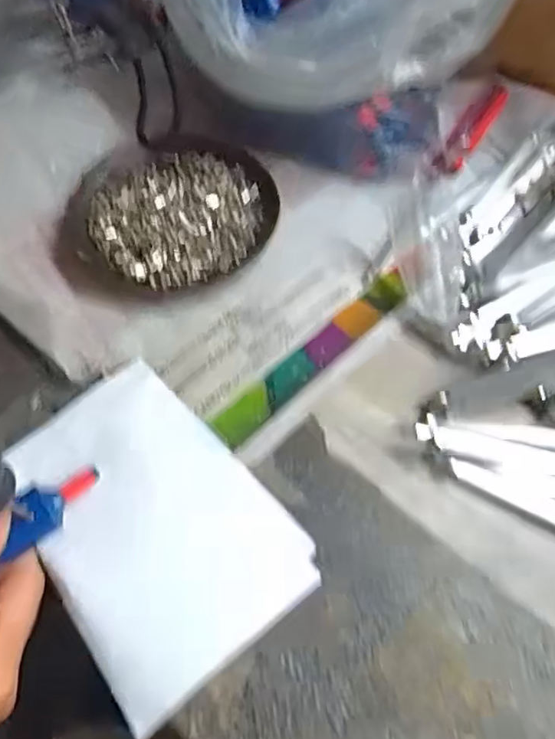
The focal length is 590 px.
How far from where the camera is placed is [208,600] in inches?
9.71

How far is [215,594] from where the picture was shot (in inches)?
9.75

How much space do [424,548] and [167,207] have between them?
232 millimetres

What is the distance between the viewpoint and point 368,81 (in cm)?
31.1

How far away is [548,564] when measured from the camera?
0.253 metres

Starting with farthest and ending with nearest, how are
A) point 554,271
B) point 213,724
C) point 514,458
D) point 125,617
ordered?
point 554,271, point 514,458, point 125,617, point 213,724

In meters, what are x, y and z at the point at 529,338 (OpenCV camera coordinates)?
(0.125, -0.016, 0.291)

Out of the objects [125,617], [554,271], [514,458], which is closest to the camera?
[125,617]

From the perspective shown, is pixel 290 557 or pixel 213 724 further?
pixel 290 557

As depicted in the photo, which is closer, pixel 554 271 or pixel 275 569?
pixel 275 569

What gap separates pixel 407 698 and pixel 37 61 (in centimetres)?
45.6

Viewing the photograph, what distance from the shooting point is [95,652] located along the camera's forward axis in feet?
0.782

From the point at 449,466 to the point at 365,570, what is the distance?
2.46 inches

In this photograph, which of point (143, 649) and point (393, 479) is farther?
point (393, 479)

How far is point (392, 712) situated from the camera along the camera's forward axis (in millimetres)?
226

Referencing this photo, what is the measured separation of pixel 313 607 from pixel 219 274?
175mm

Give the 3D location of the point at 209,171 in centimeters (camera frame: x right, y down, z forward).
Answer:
(-4.1, -11.9, 35.3)

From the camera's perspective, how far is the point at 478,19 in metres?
0.311

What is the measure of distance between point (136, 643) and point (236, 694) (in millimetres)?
45

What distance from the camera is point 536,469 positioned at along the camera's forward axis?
27.0 cm

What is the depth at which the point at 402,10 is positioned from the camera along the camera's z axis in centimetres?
29.8

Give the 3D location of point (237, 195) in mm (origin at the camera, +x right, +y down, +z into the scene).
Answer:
(-24, -103, 347)

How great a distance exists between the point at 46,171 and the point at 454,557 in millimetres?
310
